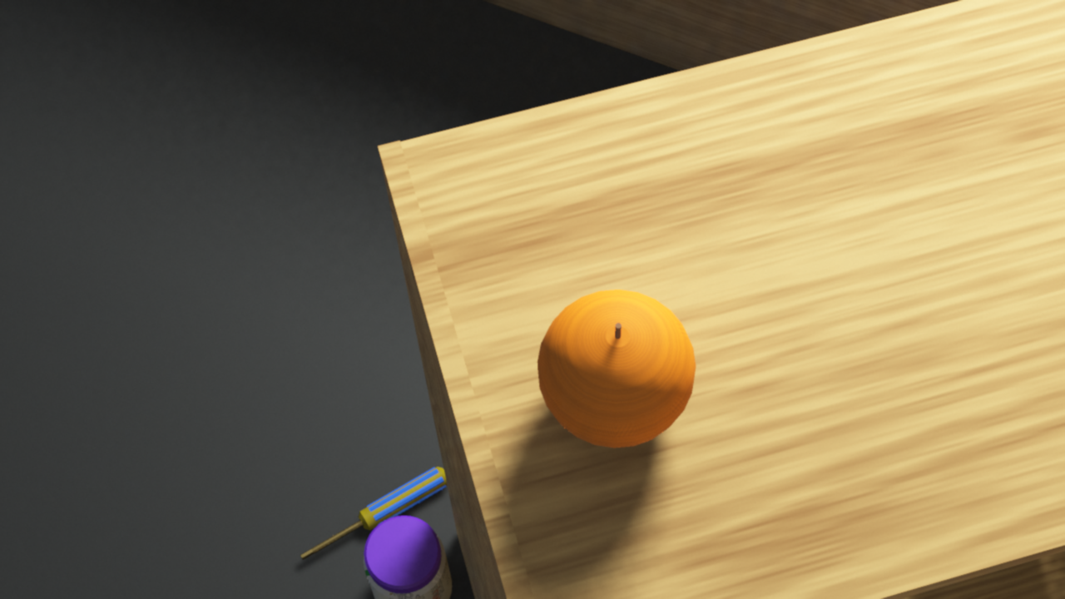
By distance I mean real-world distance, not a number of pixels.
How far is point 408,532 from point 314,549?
0.119 metres

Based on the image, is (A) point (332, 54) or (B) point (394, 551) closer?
(B) point (394, 551)

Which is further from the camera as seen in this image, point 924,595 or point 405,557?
point 405,557

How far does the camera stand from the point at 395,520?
120.0 cm

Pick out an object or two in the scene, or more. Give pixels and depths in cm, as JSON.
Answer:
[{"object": "screwdriver", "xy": [391, 505], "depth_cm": 128.7}]

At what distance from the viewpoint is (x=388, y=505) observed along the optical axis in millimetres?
1286

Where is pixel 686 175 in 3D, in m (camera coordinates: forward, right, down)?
(0.771, 0.074, -0.059)

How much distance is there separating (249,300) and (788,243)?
739 mm

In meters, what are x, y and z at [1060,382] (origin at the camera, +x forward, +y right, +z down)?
(0.717, 0.235, 0.037)

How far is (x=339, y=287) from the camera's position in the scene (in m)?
1.398

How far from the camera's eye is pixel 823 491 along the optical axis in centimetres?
69.6

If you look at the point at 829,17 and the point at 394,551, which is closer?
the point at 394,551

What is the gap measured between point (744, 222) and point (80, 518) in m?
0.752

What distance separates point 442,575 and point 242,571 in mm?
183

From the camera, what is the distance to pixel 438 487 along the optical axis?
1.298 metres

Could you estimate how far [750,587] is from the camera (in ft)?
2.222

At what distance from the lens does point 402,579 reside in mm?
1179

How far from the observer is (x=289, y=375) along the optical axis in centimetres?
136.0
